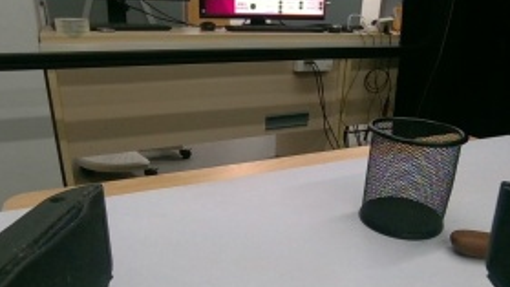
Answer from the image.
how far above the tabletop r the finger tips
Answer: The drop is 14.4 centimeters.
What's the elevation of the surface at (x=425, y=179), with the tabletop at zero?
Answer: It's 6.1 centimeters up.
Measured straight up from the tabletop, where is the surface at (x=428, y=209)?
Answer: Its height is 3.1 centimeters.
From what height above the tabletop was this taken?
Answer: It's 19.1 centimeters up.
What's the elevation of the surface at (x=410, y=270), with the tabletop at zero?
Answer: It's 0.0 centimeters up.
